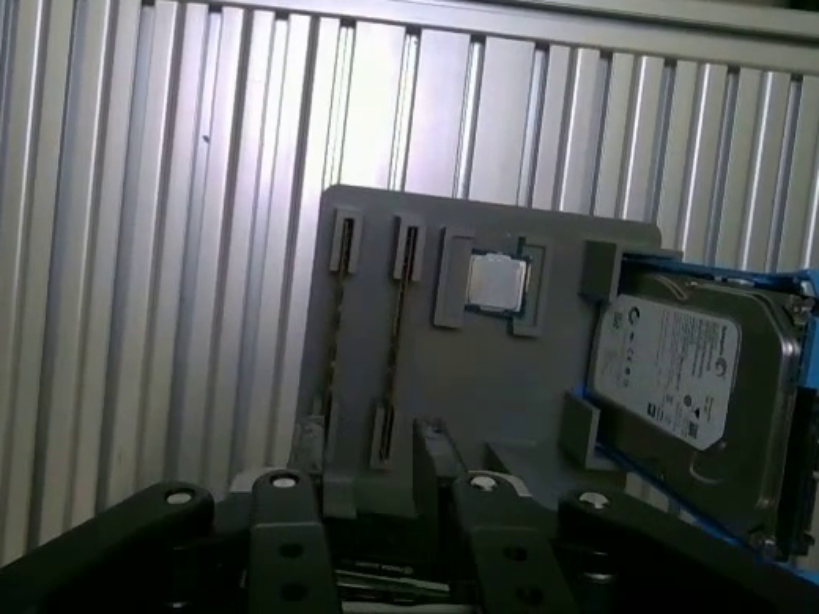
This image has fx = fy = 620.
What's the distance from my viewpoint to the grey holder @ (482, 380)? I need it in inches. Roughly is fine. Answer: 15 in
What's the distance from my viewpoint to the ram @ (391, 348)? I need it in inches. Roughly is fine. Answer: 15 in
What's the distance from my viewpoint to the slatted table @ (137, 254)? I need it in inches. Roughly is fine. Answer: 15 in
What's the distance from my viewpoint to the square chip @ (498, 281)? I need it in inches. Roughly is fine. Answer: 14 in
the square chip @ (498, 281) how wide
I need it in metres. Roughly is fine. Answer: 0.03 m
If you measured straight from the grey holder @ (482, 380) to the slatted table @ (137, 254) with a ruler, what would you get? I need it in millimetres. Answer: 221 mm
